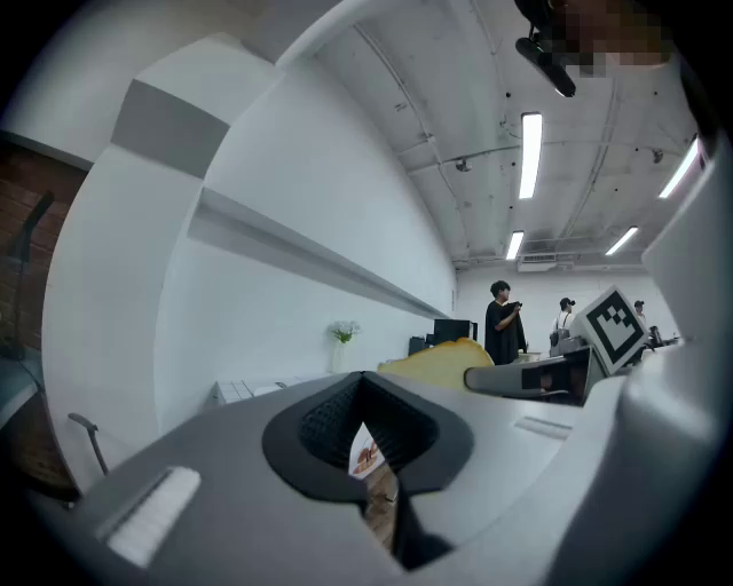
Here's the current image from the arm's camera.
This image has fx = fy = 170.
Query: does the spot at (409, 253) sit closer to the lens than the spot at (435, 297) does
True or false?
Result: true
Query: Which one is deeper in the image, the spot at (235, 169) or the spot at (348, 216)? Tell me briefly.
Result: the spot at (348, 216)
Query: Along the viewing direction, how far away is the spot at (226, 319)? Answer in a sentence.
Result: I'd estimate 60.4 centimeters.
Query: The spot at (209, 231) vs the spot at (454, 193): is the first one nearer the camera? True or false?
Result: true
